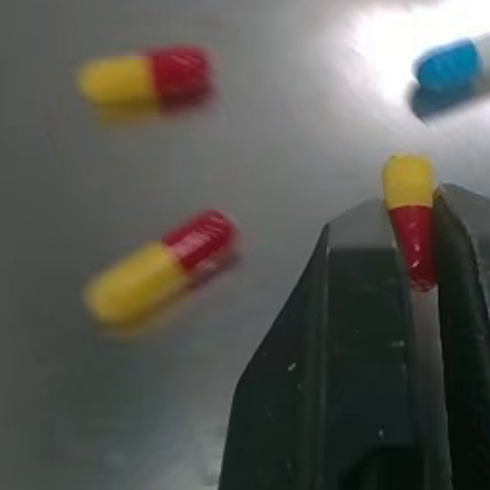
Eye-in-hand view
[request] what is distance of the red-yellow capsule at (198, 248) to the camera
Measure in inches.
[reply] About 4 in.
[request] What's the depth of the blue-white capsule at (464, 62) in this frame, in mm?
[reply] About 134 mm.
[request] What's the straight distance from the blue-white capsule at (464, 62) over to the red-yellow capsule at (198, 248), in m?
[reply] About 0.06 m.
